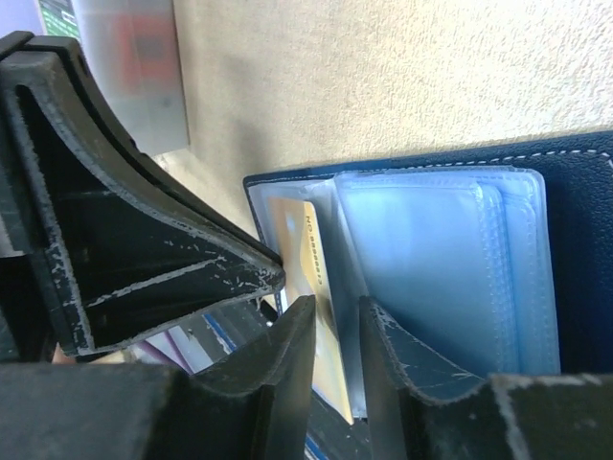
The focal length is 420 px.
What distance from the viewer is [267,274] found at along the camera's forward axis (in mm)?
181

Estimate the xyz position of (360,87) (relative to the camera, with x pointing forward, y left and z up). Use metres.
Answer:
(0.122, -0.016, 0.042)

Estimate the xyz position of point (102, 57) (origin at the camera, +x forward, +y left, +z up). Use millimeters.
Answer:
(198, 93, 79)

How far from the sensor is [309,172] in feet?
0.515

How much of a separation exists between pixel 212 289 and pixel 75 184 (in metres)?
0.068

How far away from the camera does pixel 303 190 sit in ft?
0.500

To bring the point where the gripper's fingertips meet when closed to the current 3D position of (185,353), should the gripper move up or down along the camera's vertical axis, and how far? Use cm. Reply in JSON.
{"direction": "down", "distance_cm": 9.3}

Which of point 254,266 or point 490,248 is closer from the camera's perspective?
point 490,248

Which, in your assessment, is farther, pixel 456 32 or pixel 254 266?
pixel 254 266

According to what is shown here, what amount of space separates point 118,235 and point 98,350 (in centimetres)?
4.4

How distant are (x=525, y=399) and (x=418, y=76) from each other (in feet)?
0.301

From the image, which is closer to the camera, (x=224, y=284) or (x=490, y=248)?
(x=490, y=248)

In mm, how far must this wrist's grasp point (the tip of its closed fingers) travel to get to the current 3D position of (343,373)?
24

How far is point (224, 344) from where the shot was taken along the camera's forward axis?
30.2 cm

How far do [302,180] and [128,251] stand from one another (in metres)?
0.067

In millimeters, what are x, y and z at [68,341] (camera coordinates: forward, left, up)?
(149, 82, -39)

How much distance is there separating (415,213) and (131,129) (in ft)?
0.563

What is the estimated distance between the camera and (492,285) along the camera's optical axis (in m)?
0.094

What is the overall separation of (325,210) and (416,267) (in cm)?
4.0

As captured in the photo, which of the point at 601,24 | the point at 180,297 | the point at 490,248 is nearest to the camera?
the point at 601,24

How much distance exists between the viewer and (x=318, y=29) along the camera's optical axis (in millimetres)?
129

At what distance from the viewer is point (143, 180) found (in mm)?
144

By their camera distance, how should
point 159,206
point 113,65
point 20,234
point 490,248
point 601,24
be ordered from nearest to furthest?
point 601,24
point 490,248
point 20,234
point 159,206
point 113,65

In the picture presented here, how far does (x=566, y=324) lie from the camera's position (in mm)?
90

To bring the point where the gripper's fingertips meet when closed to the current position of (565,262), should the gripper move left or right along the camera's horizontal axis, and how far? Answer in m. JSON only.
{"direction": "right", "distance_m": 0.046}

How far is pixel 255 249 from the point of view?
0.578 ft

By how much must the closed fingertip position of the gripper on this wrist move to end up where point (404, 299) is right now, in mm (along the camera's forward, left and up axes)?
(-26, -19, 8)
